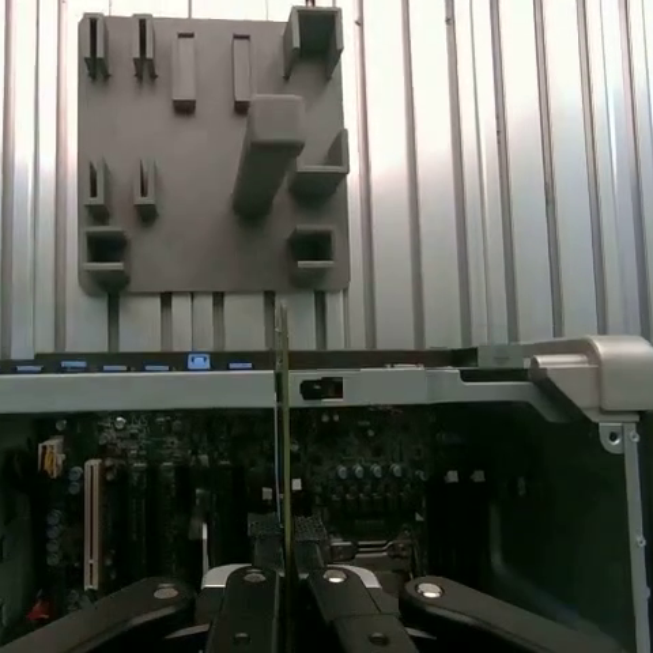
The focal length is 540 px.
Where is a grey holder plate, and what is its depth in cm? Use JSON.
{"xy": [168, 109], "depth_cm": 41.6}
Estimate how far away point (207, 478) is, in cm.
38.6
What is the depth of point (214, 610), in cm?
11.0
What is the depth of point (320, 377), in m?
0.248
